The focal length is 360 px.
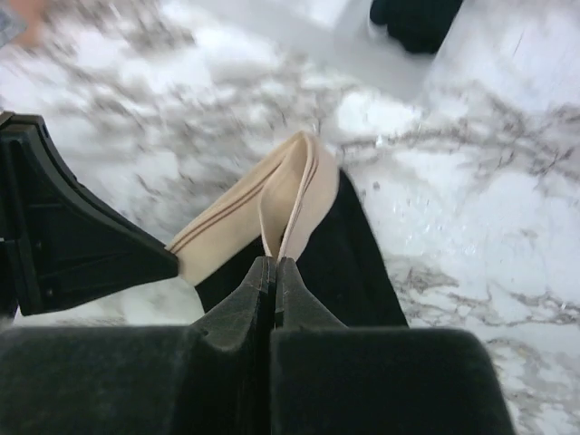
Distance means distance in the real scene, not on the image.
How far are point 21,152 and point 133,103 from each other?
0.182 m

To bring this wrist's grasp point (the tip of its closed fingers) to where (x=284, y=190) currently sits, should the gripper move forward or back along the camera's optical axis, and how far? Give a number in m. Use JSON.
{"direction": "forward", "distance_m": 0.058}

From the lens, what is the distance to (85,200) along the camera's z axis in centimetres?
20.3

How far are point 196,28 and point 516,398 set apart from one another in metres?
0.411

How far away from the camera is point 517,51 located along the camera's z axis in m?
0.286

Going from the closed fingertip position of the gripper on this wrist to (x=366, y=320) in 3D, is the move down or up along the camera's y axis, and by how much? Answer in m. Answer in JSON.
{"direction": "down", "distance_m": 0.060}

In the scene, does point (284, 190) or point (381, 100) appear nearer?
point (284, 190)

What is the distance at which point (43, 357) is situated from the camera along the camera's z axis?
0.033 metres

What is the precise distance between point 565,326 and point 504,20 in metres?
0.249

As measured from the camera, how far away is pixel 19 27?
1.070ft

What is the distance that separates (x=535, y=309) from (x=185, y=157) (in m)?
0.314

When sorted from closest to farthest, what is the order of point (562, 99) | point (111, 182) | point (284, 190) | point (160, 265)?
point (284, 190)
point (160, 265)
point (562, 99)
point (111, 182)

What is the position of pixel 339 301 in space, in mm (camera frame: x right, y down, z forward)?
(37, 65, 284)

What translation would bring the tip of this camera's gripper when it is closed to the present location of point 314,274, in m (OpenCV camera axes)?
(0.023, 0.024, 0.136)

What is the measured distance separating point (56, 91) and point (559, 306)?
478 millimetres

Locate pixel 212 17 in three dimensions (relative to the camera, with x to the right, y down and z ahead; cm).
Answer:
(-7.3, -18.4, 32.1)

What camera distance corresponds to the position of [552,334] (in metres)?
0.271

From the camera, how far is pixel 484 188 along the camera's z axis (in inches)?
11.14

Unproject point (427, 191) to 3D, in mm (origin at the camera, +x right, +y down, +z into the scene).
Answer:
(109, -23, 289)

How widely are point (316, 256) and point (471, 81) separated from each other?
192mm

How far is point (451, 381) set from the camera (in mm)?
31

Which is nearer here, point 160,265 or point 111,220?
point 111,220

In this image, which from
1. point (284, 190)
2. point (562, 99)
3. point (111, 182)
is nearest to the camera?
point (284, 190)

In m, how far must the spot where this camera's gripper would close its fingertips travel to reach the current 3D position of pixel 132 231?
0.117

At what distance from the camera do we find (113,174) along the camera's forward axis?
32.5cm

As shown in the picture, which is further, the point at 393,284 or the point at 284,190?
the point at 393,284

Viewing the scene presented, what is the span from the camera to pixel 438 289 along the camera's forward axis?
28.3 cm
